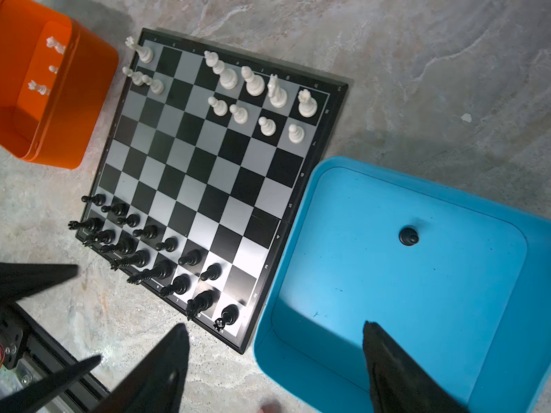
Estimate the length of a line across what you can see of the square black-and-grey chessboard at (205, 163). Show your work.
Real size ≈ 28.1 cm
Endpoints: (157, 294), (246, 55)
Apparent size = √((246 - 157)² + (294 - 55)²) = 255 px
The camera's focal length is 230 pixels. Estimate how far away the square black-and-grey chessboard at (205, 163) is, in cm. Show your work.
Distance = focal length × real size / apparent size = 230 × 28.1 / 255 = 25.3 cm
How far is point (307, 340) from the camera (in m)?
0.24
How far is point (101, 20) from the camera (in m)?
0.35
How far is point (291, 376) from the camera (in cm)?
20.3
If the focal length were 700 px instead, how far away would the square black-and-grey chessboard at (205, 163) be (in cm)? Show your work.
Distance = focal length × real size / apparent size = 700 × 28.1 / 255 = 77.1 cm
